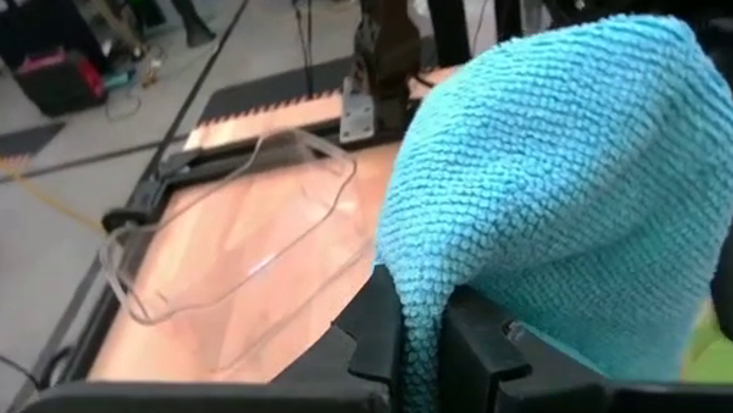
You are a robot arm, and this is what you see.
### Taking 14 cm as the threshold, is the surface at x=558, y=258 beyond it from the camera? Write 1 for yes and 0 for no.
0

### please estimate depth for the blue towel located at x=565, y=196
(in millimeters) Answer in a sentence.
Relative to the camera, the blue towel located at x=565, y=196 sits at a depth of 85 mm.

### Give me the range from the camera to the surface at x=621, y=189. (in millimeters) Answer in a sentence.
Seen from the camera, the surface at x=621, y=189 lies at a depth of 89 mm.

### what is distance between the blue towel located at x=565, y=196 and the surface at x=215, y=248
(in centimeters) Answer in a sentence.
The vector from the blue towel located at x=565, y=196 to the surface at x=215, y=248 has a length of 58.7 cm.

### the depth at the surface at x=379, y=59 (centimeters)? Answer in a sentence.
The estimated depth of the surface at x=379, y=59 from the camera is 56.9 cm.

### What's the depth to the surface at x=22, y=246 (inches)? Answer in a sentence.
The surface at x=22, y=246 sits 94.5 in from the camera.

